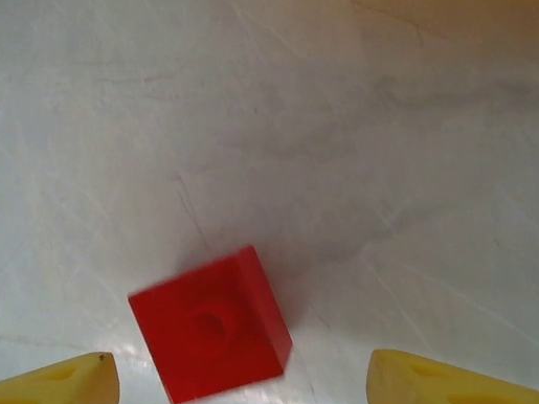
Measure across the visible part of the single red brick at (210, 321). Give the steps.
True span ~ 3.1 cm
Endpoints: (190, 271), (238, 387)
Span in pixels = sqrt((238 - 190)**2 + (387 - 271)**2) = 126 px
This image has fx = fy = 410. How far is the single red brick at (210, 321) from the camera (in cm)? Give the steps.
Depth = focal length * true span / span in pixels = 410 * 3.1 / 126 = 10.1 cm
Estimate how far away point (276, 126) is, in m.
0.115
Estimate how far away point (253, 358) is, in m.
0.100
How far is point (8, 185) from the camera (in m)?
0.141
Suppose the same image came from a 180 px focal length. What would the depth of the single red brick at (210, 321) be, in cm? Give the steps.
Depth = focal length * true span / span in pixels = 180 * 3.1 / 126 = 4.4 cm
